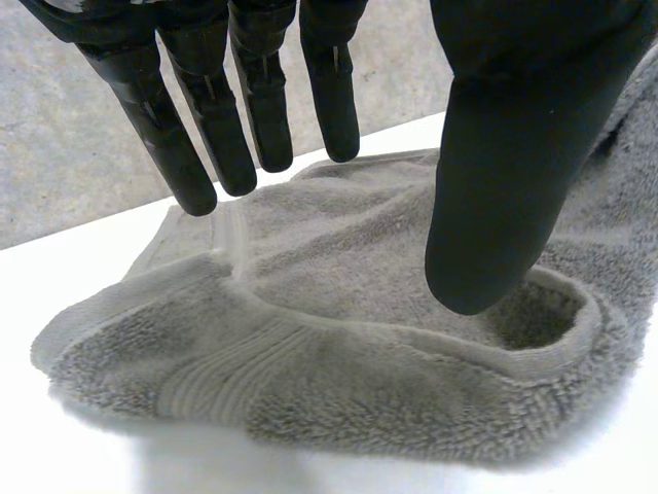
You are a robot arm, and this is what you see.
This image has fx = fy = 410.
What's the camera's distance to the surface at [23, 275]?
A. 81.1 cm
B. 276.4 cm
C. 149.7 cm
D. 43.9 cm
D
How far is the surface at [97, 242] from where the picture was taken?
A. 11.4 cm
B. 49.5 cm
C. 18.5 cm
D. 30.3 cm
B
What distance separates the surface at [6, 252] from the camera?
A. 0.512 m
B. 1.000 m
A
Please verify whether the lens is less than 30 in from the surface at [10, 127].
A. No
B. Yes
B
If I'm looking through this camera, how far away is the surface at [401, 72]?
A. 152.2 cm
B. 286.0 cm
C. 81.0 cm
C
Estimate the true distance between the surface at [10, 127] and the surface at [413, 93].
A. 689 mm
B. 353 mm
A
